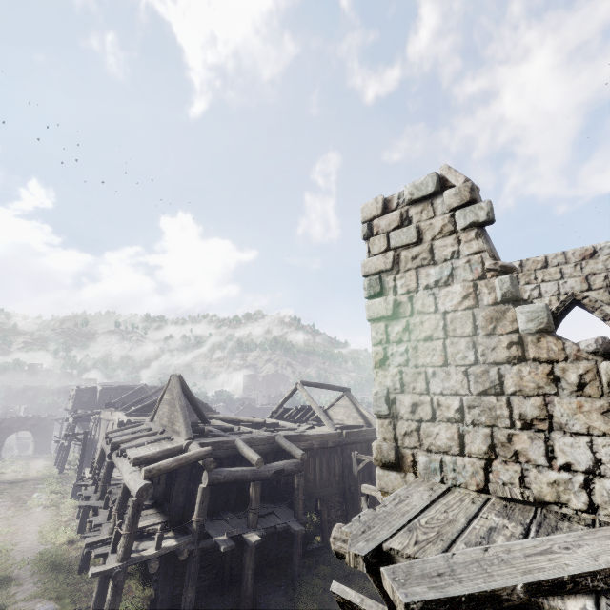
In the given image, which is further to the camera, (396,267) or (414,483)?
(396,267)

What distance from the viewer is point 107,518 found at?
1291cm

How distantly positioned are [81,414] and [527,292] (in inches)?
1538

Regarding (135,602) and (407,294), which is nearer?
(407,294)

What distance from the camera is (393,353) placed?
17.2 ft

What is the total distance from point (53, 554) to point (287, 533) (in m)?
11.4

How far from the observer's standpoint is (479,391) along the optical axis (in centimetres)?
429

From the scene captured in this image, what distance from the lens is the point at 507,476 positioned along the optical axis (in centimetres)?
391

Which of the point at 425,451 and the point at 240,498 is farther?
the point at 240,498

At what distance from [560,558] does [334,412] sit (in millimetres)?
25184

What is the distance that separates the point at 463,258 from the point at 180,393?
1647 cm

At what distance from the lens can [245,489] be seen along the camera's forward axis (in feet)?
48.4

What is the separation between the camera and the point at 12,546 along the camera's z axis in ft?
51.6

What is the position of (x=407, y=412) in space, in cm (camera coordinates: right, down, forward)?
(165, 172, 490)

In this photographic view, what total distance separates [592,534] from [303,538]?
16770 mm

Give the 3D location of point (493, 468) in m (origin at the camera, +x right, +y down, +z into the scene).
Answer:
(2.48, 2.16, 4.02)

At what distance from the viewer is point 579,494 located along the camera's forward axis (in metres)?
3.46

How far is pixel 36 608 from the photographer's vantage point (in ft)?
37.9

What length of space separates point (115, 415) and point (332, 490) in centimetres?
2120

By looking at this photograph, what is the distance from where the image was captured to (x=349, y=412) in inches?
986

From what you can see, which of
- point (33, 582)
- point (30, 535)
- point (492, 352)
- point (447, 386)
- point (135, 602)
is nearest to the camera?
point (492, 352)

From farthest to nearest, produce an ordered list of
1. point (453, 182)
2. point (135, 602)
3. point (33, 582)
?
point (33, 582)
point (135, 602)
point (453, 182)

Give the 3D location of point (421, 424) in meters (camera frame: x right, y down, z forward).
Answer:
(1.81, 1.85, 4.72)
